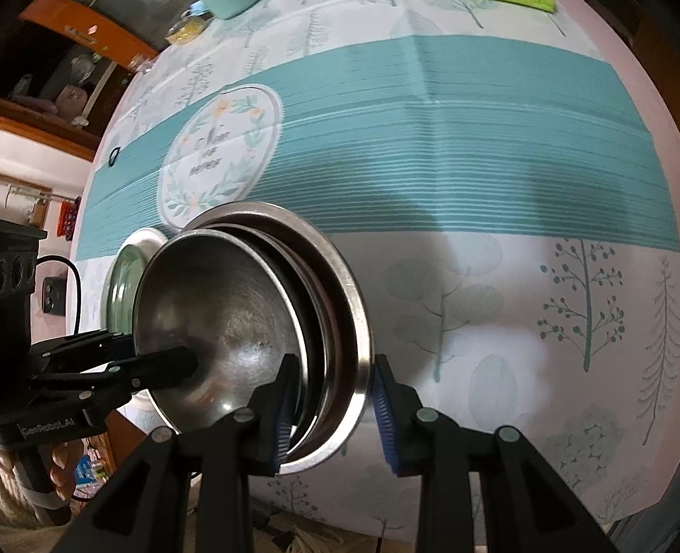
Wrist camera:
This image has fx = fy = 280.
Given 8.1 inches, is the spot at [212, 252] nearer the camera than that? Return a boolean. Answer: True
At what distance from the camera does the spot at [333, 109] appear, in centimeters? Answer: The camera is 22.3 centimeters from the spot at [333, 109].
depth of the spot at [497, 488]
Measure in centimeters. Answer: About 4.8 centimeters from the camera.
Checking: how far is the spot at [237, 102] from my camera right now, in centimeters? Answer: That's 27.2 centimeters.
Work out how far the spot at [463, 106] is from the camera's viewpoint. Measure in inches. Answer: The depth is 7.1 inches.
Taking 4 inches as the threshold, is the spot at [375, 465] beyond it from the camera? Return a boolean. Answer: True
